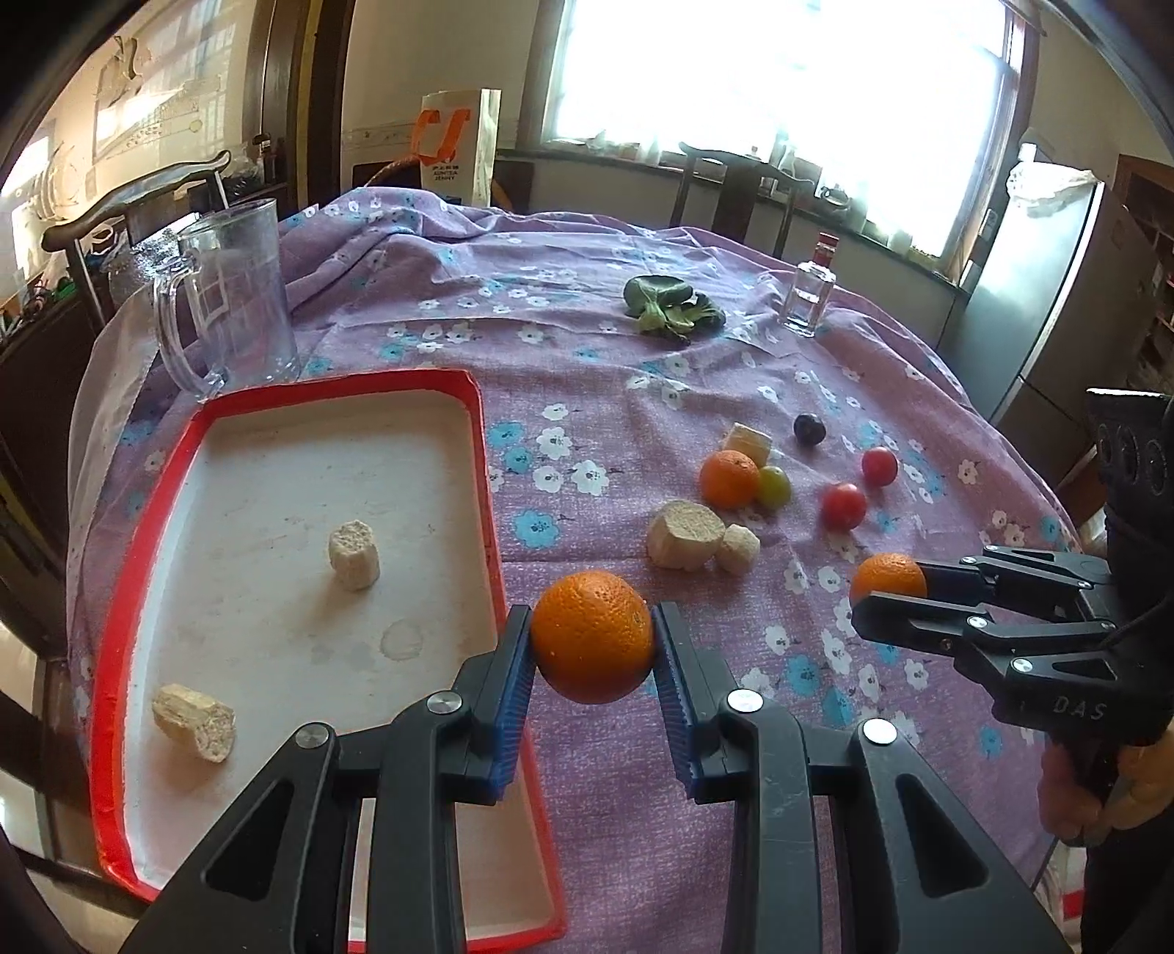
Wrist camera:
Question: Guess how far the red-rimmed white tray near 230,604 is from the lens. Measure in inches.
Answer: I'd estimate 6.6 in.

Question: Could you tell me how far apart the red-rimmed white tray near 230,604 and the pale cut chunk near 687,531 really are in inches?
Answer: Best guess: 9.3 in.

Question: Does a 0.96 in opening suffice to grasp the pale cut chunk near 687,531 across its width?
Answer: nope

